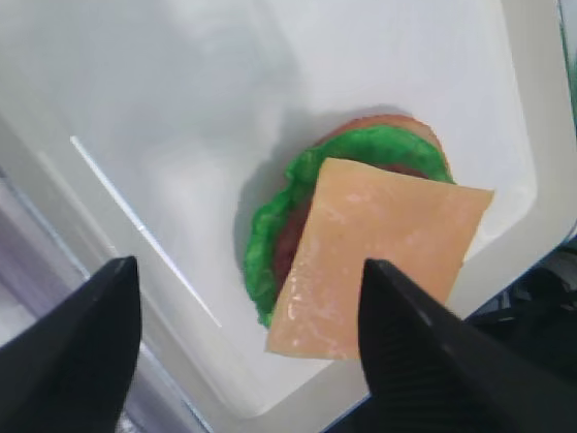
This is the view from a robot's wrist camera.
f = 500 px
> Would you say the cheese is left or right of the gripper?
right
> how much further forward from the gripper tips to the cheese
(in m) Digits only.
0.085
